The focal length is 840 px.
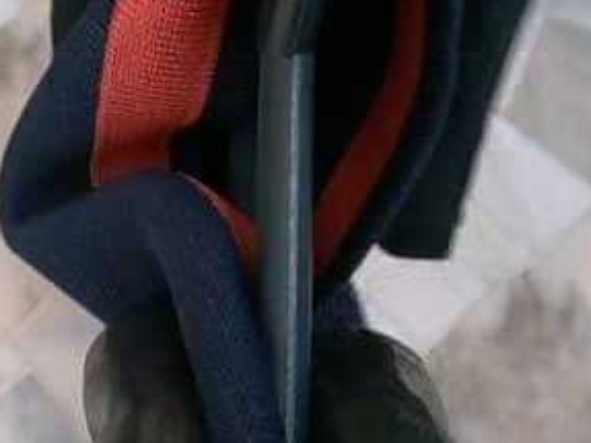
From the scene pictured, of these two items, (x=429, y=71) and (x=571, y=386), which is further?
(x=571, y=386)

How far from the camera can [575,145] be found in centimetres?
104.1

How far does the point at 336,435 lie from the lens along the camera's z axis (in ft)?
0.21

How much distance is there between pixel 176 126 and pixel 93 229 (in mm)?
15

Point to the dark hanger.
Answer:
[287,130]

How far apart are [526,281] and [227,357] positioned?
2.939 ft

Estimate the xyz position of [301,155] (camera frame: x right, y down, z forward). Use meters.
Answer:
(0.000, -0.006, 0.077)

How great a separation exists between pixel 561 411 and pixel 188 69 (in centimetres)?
82.9

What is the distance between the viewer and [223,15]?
85 mm

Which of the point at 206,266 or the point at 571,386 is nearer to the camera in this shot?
the point at 206,266

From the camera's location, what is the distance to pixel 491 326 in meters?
0.89

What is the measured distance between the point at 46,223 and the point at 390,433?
57 millimetres

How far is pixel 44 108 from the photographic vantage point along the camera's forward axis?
0.10 meters

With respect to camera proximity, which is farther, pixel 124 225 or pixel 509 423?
pixel 509 423

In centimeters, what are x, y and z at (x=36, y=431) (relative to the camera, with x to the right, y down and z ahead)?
(-24.4, 19.7, 74.4)

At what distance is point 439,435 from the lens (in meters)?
0.07

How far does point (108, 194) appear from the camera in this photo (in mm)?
92

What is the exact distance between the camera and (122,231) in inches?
3.52
